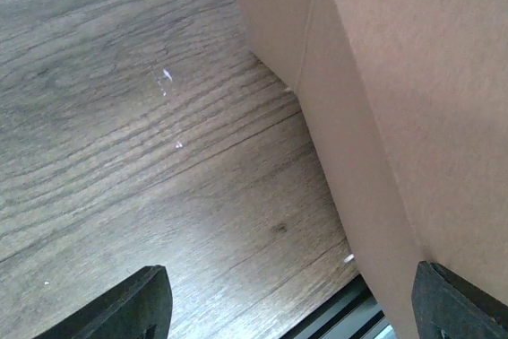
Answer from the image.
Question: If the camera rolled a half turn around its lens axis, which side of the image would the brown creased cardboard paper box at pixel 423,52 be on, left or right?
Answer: left

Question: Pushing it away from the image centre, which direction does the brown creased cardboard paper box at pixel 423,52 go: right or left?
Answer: right

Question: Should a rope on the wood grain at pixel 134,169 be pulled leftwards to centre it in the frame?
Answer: no

